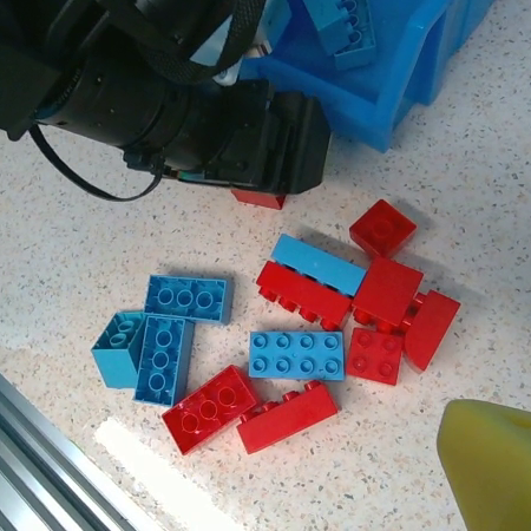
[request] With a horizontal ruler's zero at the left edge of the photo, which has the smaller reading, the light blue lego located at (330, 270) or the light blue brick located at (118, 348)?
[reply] The light blue brick
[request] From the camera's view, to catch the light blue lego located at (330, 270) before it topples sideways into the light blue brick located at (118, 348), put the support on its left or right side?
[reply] Left
